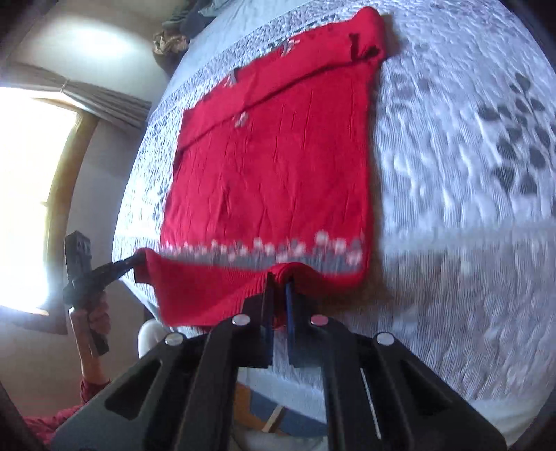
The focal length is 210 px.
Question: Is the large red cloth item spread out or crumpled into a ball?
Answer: It is mostly spread out flat, with part of it folded over.

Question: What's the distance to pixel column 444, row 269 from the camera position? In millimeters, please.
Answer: approx. 124 millimeters

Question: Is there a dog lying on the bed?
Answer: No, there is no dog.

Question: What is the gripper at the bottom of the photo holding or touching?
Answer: It is touching a piece of red fabric.

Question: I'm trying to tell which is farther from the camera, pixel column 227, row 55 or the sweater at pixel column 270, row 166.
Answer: pixel column 227, row 55

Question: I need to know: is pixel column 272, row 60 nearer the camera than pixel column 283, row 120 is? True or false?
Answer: false

